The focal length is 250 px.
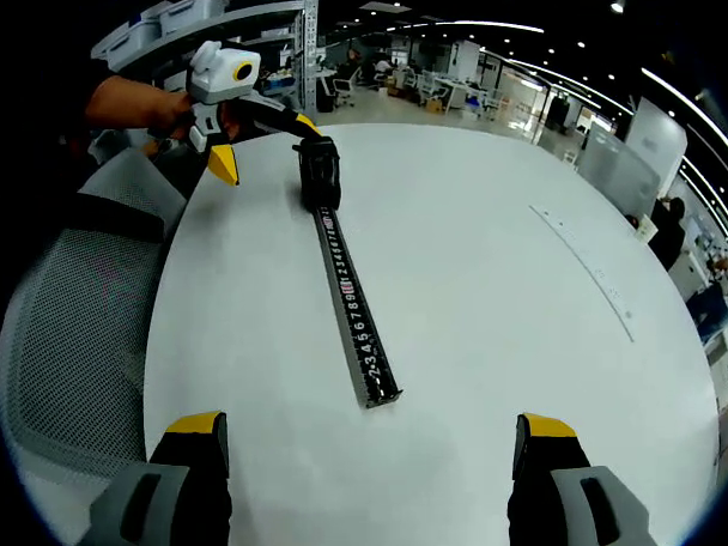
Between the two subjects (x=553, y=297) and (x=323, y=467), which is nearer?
(x=323, y=467)

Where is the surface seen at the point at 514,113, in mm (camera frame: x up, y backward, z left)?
(3456, -3859, -3090)

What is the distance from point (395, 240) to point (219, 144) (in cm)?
22.1

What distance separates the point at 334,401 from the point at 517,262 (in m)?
0.26

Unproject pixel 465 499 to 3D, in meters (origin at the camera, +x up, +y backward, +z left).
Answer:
(-0.166, -0.119, -0.074)

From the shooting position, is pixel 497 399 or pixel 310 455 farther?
pixel 497 399

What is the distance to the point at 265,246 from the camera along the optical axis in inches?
10.79

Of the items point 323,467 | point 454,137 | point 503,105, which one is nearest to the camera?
point 323,467

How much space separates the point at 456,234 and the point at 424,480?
26.8 centimetres

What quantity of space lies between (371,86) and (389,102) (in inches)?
54.02

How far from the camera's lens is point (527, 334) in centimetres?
21.0

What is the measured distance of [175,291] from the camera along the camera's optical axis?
0.23 meters

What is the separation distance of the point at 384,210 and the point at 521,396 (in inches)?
10.44

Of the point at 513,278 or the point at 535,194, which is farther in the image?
the point at 535,194

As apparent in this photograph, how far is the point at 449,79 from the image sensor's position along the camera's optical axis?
3355 millimetres

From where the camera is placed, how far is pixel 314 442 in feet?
0.49

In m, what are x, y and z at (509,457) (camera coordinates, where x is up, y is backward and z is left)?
(-0.146, -0.137, -0.116)

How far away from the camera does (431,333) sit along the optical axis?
0.692 ft

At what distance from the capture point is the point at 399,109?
3.48 meters

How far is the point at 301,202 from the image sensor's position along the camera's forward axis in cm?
32.9

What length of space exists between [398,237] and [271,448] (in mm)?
246

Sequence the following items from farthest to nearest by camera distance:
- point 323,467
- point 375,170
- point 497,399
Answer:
1. point 375,170
2. point 497,399
3. point 323,467

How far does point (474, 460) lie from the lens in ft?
0.46
